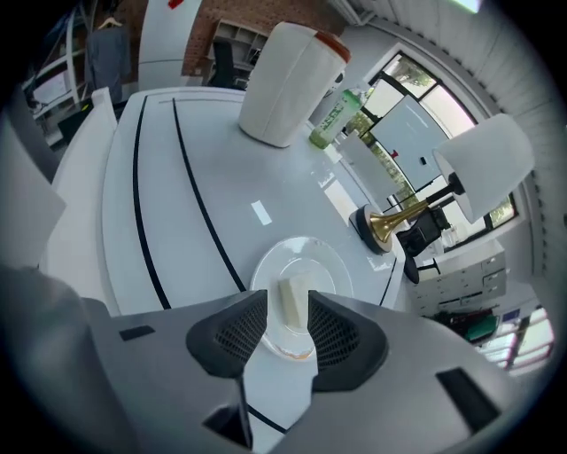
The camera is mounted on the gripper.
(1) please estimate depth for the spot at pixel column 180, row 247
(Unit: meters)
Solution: 0.111 meters from the camera.
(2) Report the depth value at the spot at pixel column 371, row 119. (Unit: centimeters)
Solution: The depth is 190.7 centimeters.
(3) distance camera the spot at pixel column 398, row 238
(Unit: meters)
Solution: Approximately 1.374 meters.
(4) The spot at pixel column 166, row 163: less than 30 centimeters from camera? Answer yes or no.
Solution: yes
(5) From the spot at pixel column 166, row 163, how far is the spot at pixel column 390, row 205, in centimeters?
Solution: approx 259.5 centimeters
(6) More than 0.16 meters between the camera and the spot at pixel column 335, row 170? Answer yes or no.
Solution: yes
